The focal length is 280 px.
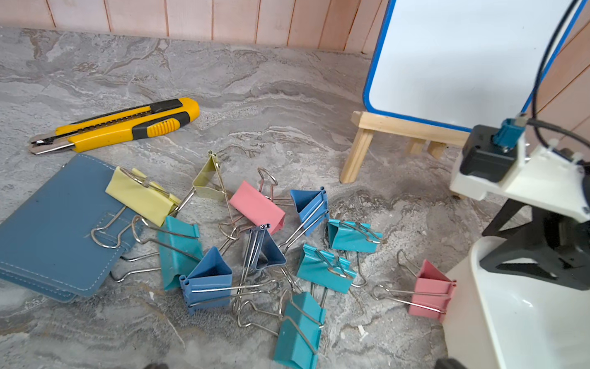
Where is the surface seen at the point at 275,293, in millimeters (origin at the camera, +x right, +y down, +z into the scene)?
(-18, 91, 239)

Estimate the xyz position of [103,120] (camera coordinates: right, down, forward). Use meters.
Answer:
(-0.186, -0.057, 0.282)

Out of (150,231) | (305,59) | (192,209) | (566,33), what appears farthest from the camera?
(305,59)

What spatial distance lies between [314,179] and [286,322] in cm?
16.3

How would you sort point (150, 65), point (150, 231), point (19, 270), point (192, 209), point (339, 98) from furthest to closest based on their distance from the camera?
point (339, 98) > point (150, 65) > point (192, 209) > point (150, 231) > point (19, 270)

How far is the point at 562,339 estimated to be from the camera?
0.260 m

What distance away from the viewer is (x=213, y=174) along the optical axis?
0.937 feet

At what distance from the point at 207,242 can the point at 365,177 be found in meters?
0.210

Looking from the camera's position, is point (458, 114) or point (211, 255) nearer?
point (211, 255)

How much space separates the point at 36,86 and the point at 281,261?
1.025 feet

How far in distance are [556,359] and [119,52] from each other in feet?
1.945

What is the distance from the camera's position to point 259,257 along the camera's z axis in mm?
220

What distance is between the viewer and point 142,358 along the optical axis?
0.185 metres

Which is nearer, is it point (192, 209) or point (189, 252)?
point (189, 252)

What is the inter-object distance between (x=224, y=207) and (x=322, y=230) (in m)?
0.103

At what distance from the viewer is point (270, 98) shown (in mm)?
405

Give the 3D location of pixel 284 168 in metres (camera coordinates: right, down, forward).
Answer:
(-0.013, -0.016, 0.331)

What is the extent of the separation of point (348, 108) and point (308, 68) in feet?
0.329

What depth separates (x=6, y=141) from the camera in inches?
10.18

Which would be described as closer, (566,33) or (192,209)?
(192,209)

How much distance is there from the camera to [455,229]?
0.351 metres

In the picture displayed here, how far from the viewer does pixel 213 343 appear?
7.98 inches

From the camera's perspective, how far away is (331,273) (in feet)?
0.809
